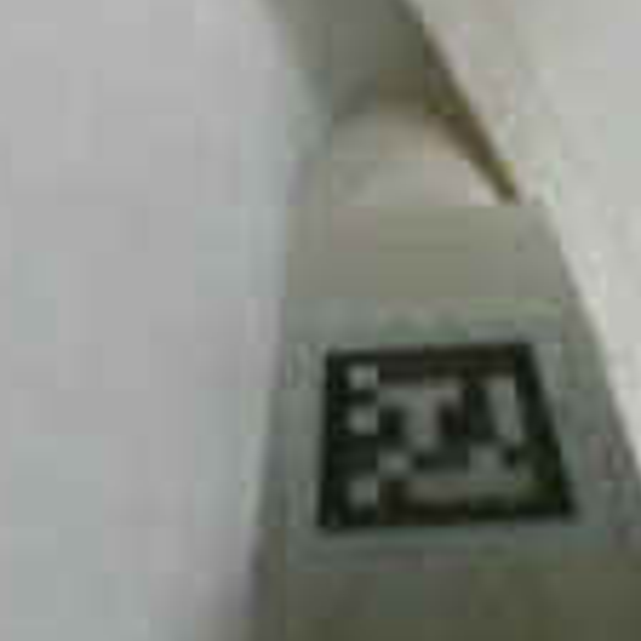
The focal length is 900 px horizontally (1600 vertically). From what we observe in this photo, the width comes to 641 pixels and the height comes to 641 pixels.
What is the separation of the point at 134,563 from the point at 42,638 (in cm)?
1.6

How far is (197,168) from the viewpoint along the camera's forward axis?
140 mm

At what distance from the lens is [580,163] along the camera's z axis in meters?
0.115

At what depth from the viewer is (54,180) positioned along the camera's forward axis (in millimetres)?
140

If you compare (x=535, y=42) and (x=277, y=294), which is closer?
(x=535, y=42)

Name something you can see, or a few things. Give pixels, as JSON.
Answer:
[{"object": "leg", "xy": [443, 437]}]

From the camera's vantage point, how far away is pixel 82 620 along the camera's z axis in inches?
5.93

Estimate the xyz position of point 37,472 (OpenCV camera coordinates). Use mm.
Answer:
(-45, 13, 147)

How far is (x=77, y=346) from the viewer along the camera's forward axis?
0.144 metres

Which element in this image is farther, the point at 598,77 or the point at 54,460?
the point at 54,460

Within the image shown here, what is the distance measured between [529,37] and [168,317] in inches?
2.45

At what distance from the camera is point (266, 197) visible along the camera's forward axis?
14.2cm

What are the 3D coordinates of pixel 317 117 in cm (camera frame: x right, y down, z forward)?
(0.0, -1.8, 14.0)

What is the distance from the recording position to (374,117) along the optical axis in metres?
0.135

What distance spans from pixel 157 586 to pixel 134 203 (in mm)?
36

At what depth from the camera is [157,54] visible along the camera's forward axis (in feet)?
0.452

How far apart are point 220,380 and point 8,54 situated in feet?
0.135

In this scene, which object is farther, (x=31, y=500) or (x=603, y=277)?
(x=31, y=500)
